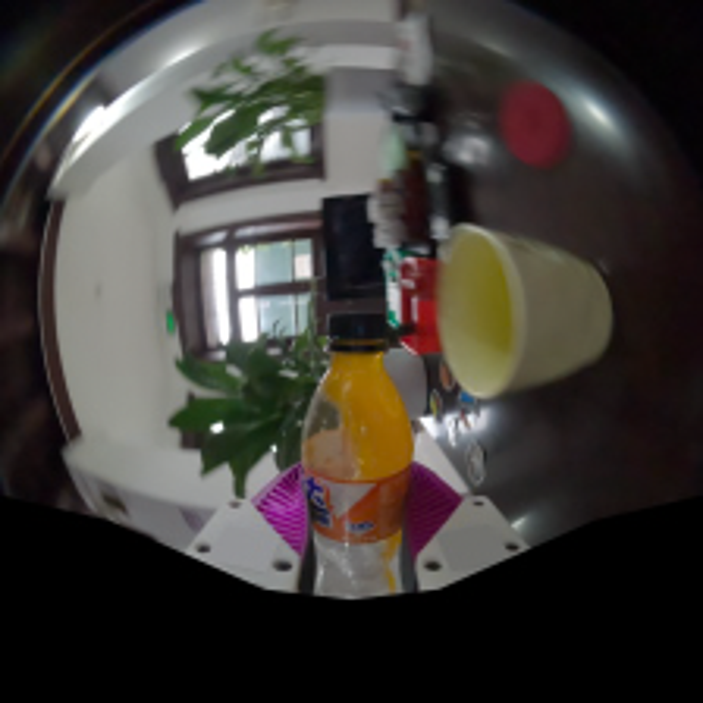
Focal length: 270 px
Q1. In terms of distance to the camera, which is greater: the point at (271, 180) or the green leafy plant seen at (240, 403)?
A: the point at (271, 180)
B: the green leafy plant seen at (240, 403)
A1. A

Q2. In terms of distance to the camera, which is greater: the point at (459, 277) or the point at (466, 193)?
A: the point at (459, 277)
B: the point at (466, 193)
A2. B

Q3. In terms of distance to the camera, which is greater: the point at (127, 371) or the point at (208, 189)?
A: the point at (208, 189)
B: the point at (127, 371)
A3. A

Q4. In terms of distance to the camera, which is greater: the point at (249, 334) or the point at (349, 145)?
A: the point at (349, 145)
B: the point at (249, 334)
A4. B

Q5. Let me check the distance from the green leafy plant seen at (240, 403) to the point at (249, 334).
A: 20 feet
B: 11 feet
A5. B

